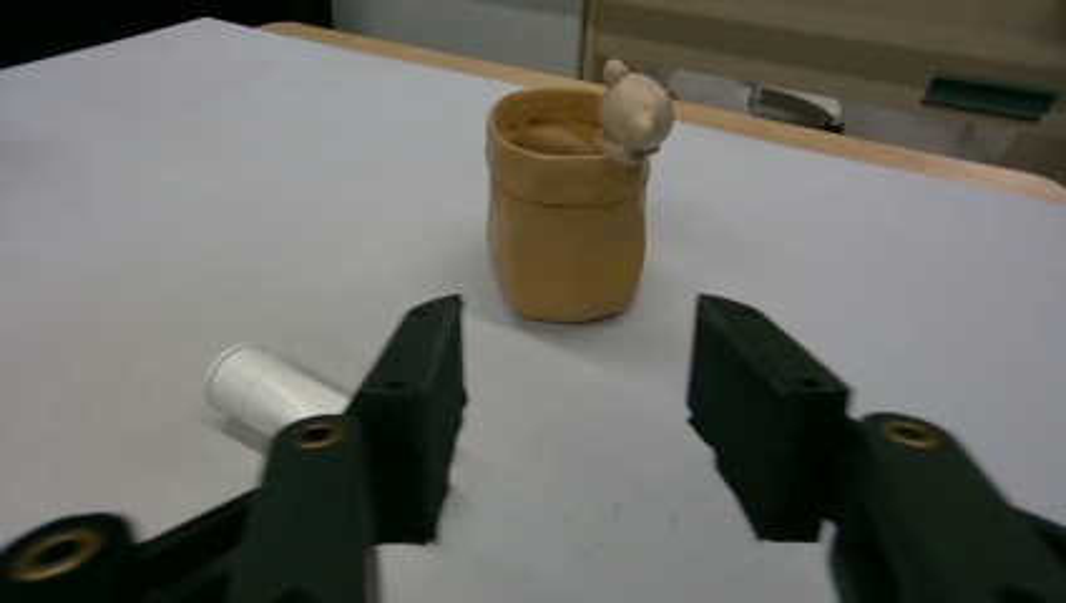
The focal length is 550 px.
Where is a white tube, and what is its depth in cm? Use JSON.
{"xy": [257, 388], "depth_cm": 18.5}
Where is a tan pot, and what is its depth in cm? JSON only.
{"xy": [564, 194], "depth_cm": 20.2}
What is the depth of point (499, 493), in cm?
17.9
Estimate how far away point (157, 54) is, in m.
0.509
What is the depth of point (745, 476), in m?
0.082
